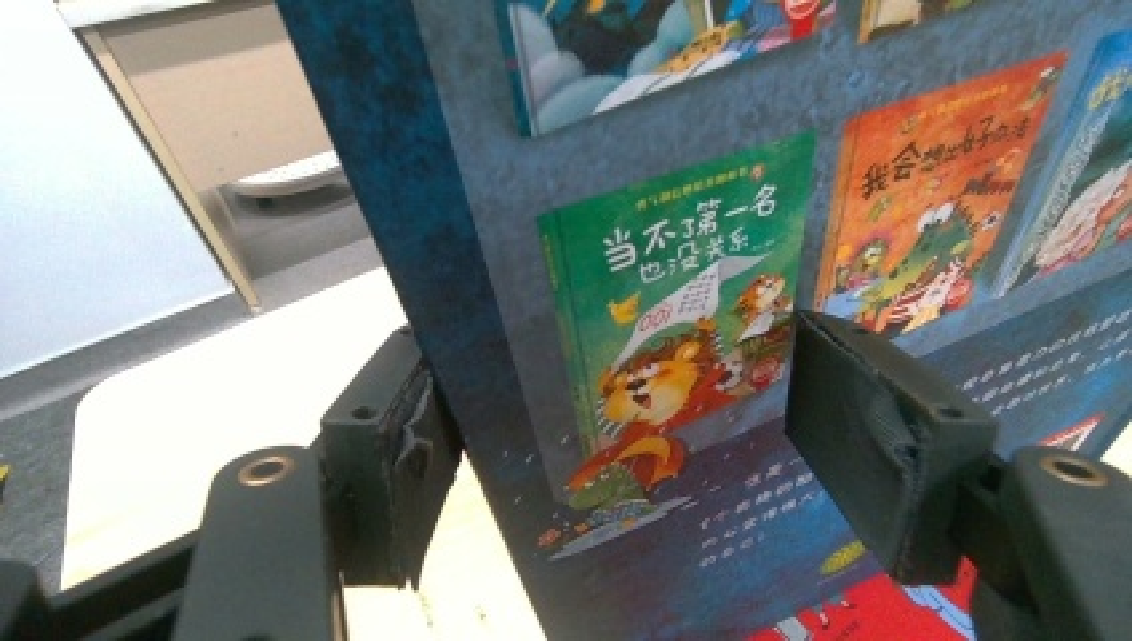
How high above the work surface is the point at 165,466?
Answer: About 0.0 cm.
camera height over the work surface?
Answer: About 26.0 cm.
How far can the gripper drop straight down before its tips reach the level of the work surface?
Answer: About 18.0 cm.
